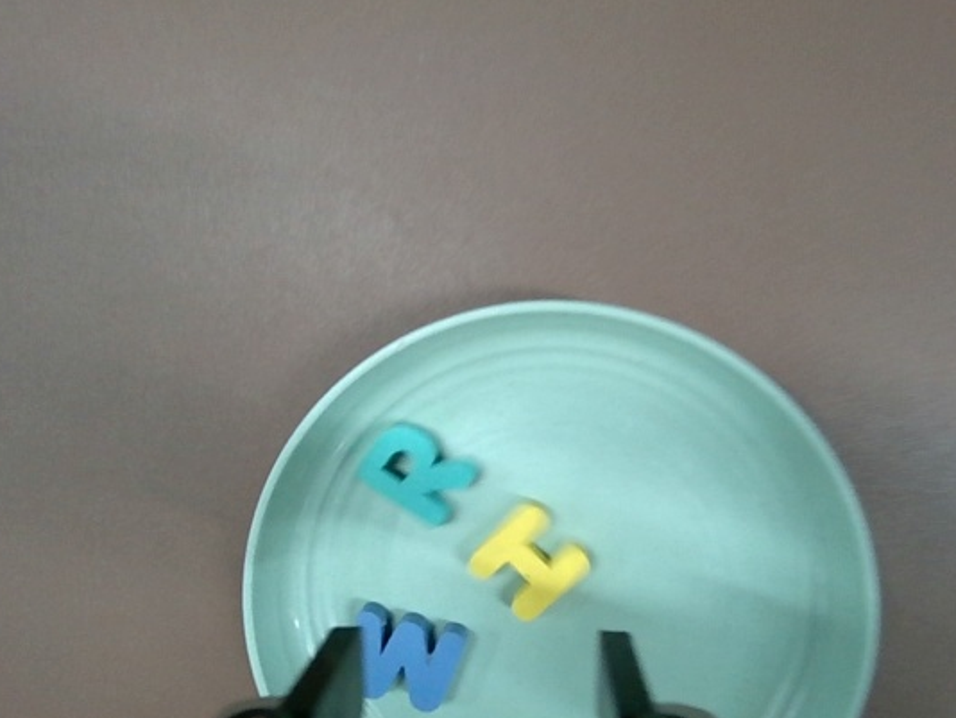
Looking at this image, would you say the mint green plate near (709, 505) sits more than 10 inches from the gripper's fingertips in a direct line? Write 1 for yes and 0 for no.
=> 0
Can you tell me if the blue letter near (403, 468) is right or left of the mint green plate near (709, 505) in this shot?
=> Left.
